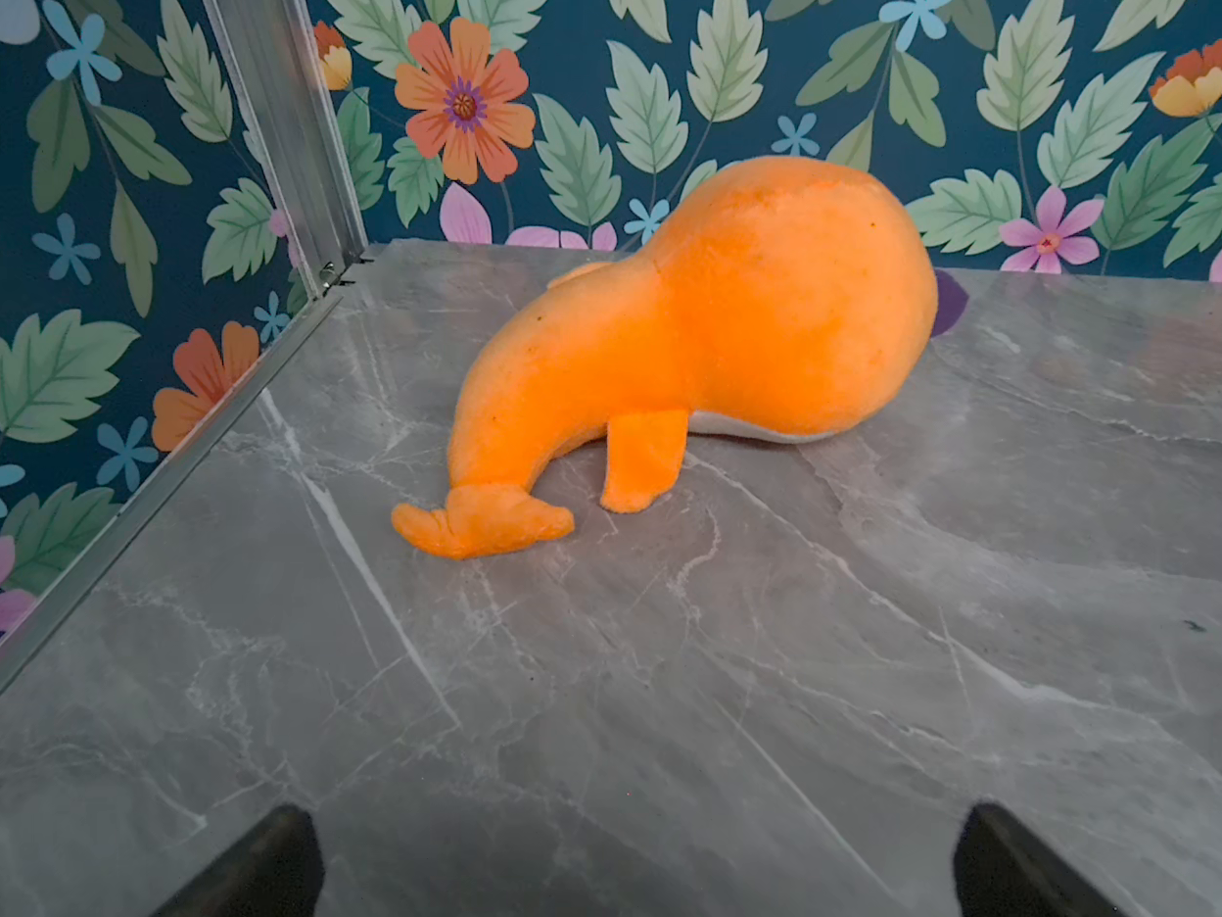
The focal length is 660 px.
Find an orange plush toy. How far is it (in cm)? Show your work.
Location: (762, 323)
Edge pixels: (453, 429), (922, 244)
Size in pixels = √((922 - 453)² + (429 - 244)²) = 504 px
Physical size ≈ 18.4 cm
Depth = focal length · physical size / size in pixels = 660 · 18.4 / 504 = 24.1 cm
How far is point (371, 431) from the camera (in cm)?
30.1
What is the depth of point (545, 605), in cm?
22.9
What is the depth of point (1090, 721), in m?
0.199
